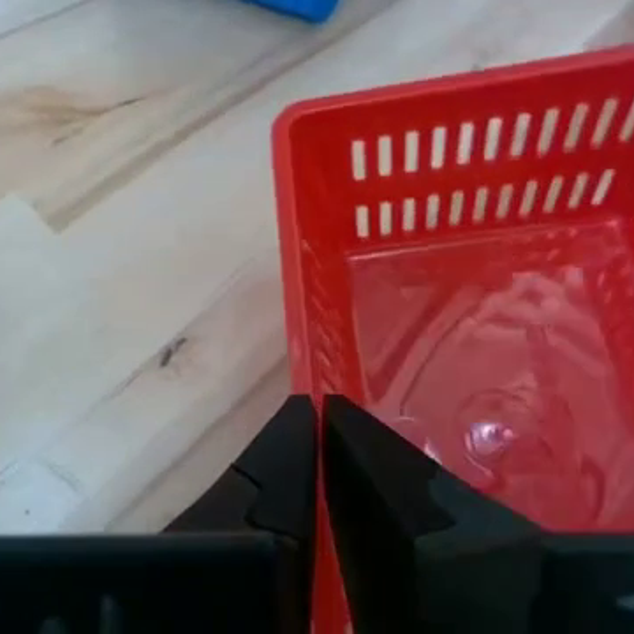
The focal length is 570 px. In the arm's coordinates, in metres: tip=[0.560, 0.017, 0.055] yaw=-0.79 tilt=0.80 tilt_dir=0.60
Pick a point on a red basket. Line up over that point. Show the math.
Red basket: pixel (550, 221)
Spot straight below the gripper: (268, 472)
Offset right in the image ≈ 0.071 m
Offset up in the image ≈ 0.062 m
Image right, in the arm's axes = (cos(yaw), sin(yaw)) = (cos(-0.79), sin(-0.79)) = (0.704, -0.710)
Image up, in the arm's axes = (-sin(yaw), cos(yaw)) = (0.710, 0.704)
Move = offset right × image right + offset up × image up = 0.071 × (0.704, -0.710) + 0.062 × (0.710, 0.704) = (0.094, -0.007) m
Target = tip + move = (0.560, 0.017) + (0.094, -0.007) = (0.654, 0.010) m
Length of the move = √(0.094² + (-0.007)²) = 0.094 m
Lined up to begin with (within 0.02 m)? 0.094 ≥ 0.02, so no
